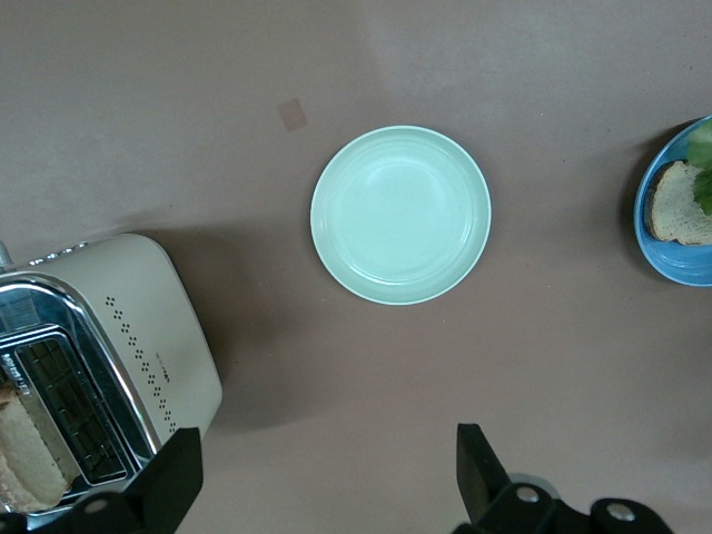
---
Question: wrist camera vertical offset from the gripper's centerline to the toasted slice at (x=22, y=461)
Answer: Down 101mm.

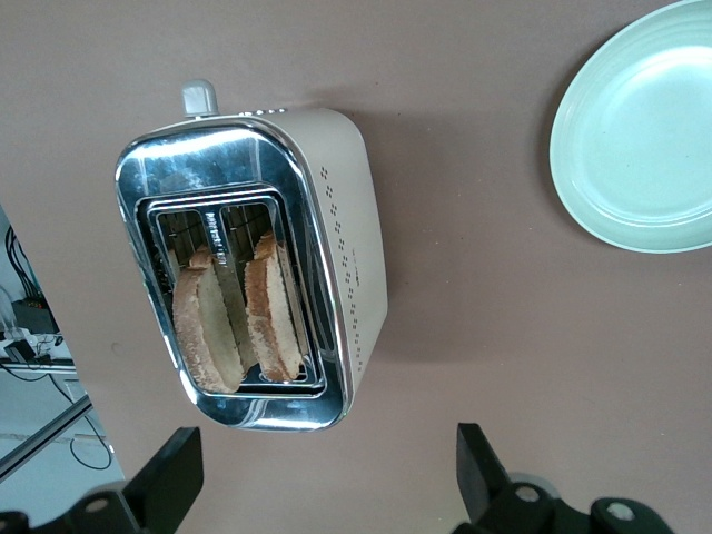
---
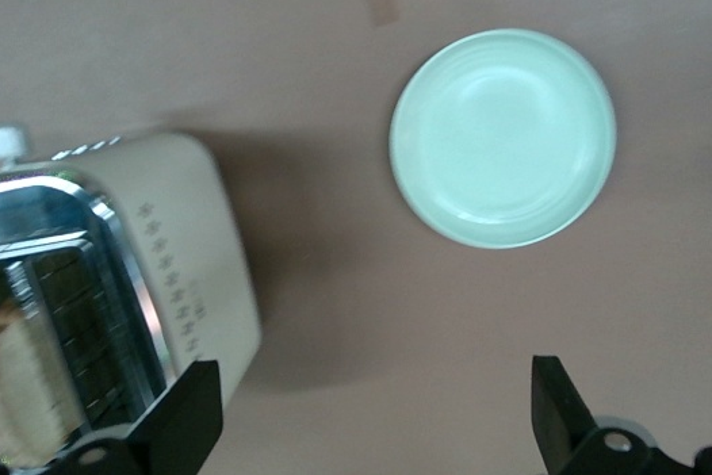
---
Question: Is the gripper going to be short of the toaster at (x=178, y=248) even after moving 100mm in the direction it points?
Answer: Yes.

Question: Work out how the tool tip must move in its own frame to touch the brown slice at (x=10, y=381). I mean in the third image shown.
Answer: Left 240mm, down 82mm and forward 152mm.

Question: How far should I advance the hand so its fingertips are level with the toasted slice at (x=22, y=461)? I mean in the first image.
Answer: About 164mm.

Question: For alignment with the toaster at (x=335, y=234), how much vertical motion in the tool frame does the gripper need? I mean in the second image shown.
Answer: Up 76mm.

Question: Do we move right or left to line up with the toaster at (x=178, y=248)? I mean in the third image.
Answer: Left.

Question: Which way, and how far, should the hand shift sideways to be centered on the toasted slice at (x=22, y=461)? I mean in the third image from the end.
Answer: Left 255mm.

